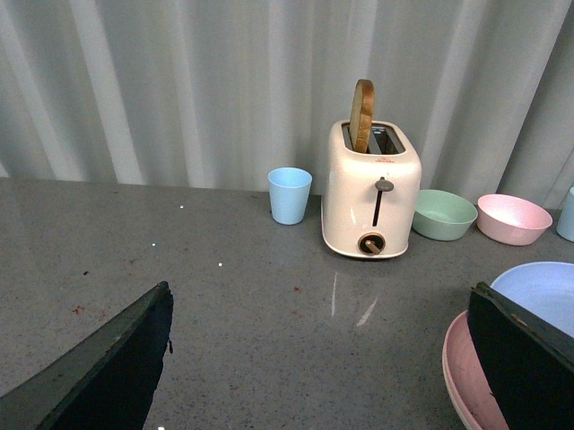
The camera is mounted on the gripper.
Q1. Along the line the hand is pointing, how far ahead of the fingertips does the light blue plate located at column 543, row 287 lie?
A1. 248 millimetres

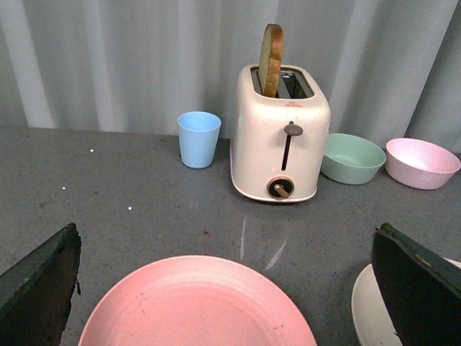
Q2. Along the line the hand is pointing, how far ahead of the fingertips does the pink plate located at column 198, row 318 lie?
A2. 172 millimetres

